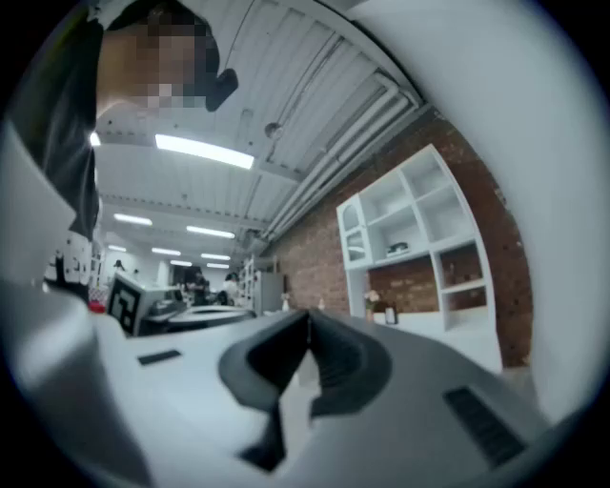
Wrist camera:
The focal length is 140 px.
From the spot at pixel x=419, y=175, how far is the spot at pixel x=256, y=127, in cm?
183.4

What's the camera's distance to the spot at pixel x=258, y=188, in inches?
100.5

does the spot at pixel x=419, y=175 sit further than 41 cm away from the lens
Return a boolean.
true

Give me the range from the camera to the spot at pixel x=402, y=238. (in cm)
106.7

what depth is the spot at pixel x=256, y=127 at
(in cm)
144.1

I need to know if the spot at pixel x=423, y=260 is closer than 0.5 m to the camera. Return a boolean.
false

